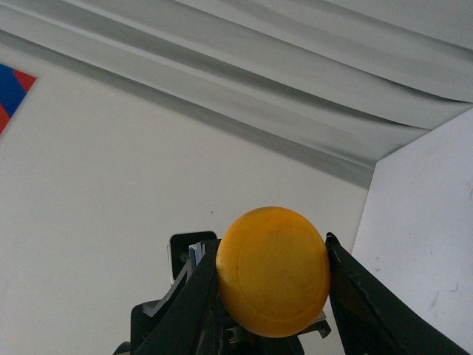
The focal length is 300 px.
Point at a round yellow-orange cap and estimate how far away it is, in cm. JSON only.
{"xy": [273, 268], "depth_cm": 8.5}
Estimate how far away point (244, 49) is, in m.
0.577
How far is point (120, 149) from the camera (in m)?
0.843
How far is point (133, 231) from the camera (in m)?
0.799
